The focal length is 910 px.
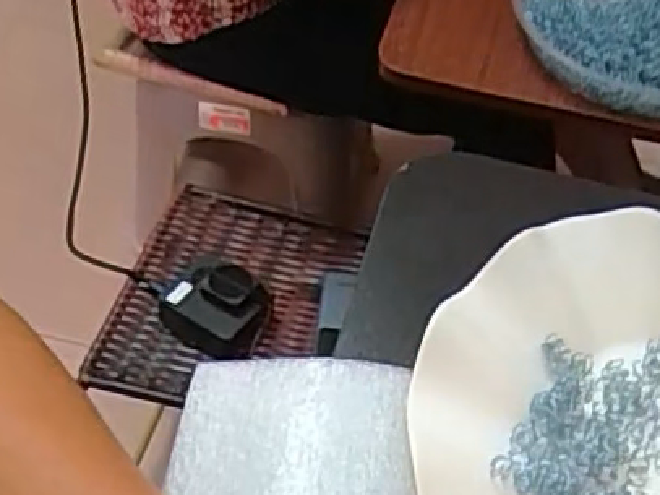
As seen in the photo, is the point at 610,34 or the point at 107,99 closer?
the point at 610,34

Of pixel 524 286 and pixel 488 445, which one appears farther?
pixel 524 286

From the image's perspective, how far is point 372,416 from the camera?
0.284 m

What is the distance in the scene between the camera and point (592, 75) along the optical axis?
0.737m

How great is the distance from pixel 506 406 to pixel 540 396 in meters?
0.014

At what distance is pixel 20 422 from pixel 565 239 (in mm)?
186

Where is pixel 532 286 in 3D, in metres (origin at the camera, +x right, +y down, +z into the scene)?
(0.070, 0.013, 0.308)

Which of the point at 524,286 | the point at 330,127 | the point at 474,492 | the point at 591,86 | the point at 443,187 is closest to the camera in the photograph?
the point at 474,492

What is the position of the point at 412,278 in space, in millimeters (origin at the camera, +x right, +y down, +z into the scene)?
(34, 13, 369)

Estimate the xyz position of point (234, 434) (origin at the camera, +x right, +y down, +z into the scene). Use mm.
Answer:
(-30, 59, 291)

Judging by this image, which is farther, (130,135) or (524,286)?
(130,135)

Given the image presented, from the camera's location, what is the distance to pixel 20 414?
10.18 inches

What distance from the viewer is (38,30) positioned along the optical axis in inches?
64.98

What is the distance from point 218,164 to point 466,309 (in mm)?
1128

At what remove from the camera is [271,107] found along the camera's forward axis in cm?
105.9

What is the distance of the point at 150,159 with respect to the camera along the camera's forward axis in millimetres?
1164

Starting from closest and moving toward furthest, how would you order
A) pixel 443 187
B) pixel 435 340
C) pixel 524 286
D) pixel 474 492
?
pixel 474 492 → pixel 435 340 → pixel 524 286 → pixel 443 187

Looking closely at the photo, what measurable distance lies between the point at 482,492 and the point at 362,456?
0.041 meters

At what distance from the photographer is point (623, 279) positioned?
0.316 meters

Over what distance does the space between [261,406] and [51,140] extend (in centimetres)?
157.8

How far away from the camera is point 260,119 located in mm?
1078

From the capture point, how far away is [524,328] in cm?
29.6

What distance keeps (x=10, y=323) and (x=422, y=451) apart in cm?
13.5
